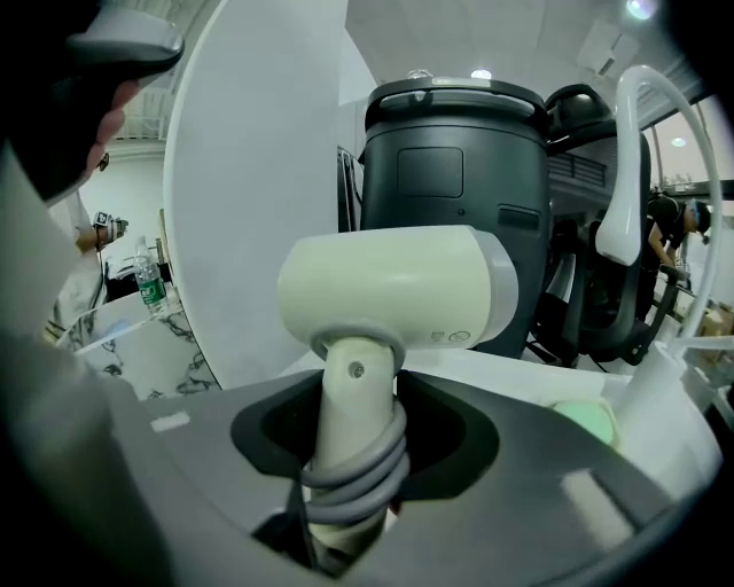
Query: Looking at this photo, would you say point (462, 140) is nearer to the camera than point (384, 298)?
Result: No
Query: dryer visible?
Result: Yes
